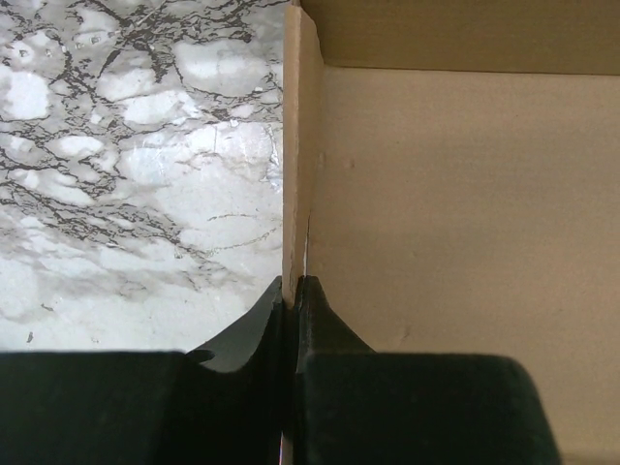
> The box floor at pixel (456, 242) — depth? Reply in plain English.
The camera sees the box floor at pixel (456, 242) at a depth of 16.4 centimeters.
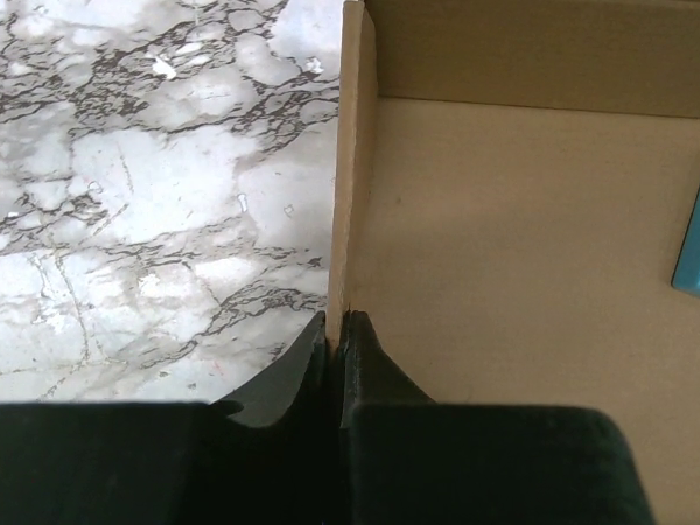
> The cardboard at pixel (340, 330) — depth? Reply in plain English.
The camera sees the cardboard at pixel (340, 330) at a depth of 11.8 centimeters.
